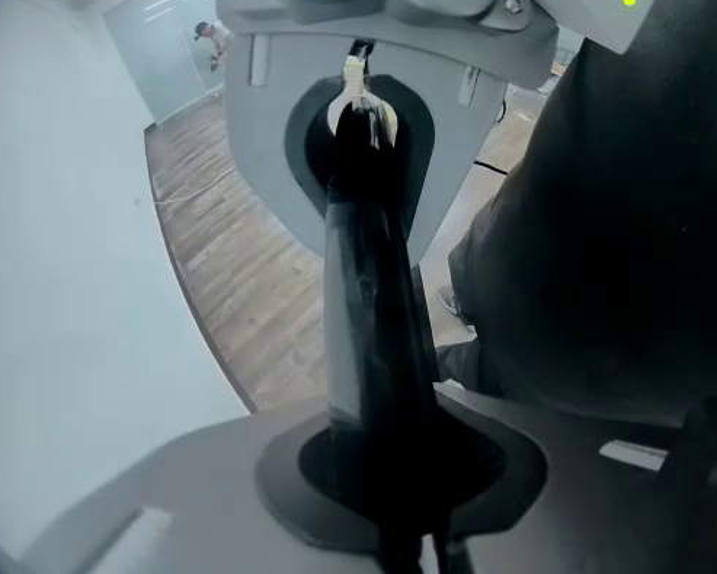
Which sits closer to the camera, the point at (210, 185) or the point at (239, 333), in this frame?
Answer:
the point at (239, 333)
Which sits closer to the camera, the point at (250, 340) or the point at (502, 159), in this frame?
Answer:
the point at (250, 340)
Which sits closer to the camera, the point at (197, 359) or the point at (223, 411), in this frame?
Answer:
the point at (223, 411)
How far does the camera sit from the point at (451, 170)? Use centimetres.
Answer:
roughly 7.1 centimeters
